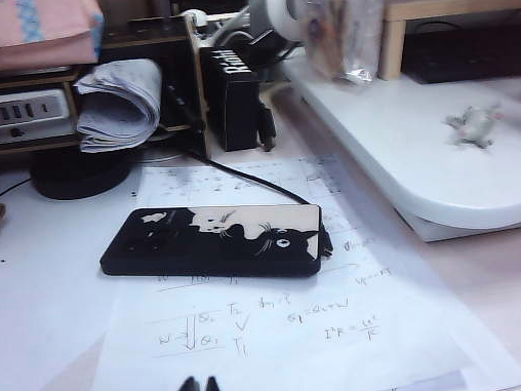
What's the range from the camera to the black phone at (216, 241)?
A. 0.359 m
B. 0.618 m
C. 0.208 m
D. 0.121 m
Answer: A
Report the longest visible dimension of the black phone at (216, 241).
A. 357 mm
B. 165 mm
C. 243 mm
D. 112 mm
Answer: B
